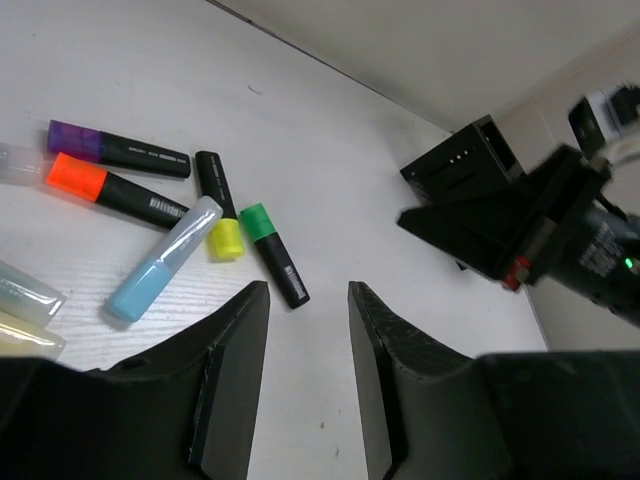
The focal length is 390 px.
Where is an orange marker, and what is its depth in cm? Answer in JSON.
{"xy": [81, 179], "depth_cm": 27.2}
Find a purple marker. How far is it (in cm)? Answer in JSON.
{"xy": [85, 144], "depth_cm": 28.4}
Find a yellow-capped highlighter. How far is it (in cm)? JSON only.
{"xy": [225, 242], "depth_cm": 33.2}
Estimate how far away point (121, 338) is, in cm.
26.3
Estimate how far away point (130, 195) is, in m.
0.291
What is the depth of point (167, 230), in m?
0.317
